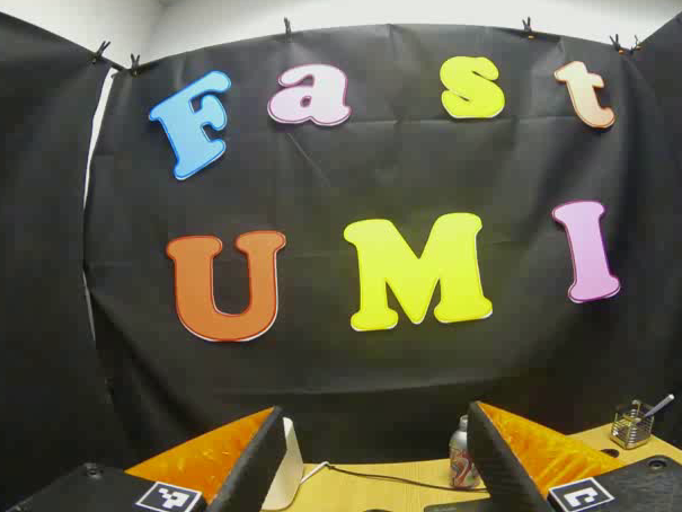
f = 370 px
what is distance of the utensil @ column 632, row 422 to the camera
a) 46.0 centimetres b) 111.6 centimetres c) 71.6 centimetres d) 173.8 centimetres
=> a)
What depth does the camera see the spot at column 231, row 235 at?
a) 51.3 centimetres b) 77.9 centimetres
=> b)
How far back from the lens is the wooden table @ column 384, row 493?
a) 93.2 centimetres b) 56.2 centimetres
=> b)
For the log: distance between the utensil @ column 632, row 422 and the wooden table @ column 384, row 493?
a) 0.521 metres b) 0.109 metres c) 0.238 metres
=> a)
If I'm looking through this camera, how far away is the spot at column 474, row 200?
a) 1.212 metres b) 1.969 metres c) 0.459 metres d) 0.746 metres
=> d)
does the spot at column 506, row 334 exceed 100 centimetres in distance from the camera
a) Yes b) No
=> b)
